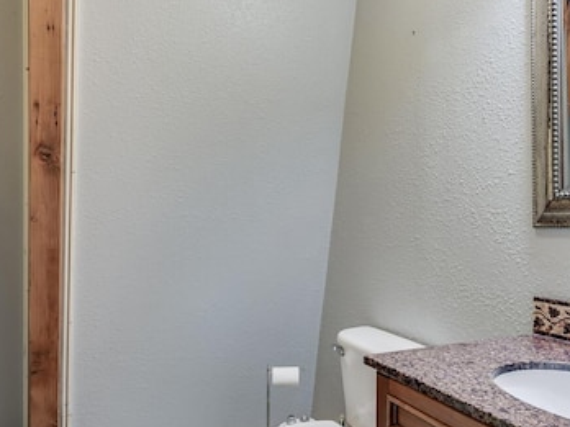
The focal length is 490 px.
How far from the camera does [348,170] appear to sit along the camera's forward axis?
2.25m

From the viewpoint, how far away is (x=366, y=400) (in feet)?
5.67

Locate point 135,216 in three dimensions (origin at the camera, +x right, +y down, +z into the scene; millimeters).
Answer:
(-599, 15, 2025)

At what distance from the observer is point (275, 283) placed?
2294 mm

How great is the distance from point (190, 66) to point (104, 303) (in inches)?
39.9

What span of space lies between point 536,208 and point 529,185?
71mm

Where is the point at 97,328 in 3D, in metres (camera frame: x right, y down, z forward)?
(-0.75, 0.46, 2.02)

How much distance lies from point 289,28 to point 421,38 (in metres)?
0.60

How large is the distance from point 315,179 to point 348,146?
0.70 ft

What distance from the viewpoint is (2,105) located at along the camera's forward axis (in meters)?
2.07

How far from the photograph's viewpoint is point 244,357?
227cm

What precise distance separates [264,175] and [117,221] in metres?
0.64

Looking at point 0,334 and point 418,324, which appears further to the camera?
point 0,334

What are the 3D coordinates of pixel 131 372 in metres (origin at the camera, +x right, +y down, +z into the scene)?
(-0.64, 0.67, 2.09)

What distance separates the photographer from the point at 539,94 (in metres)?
1.31

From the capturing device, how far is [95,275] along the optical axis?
200 cm

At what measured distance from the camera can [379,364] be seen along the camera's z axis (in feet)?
3.51

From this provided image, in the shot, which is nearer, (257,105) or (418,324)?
(418,324)

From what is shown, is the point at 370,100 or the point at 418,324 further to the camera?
the point at 370,100

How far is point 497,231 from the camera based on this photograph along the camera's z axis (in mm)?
1441

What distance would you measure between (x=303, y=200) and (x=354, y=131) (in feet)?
1.28
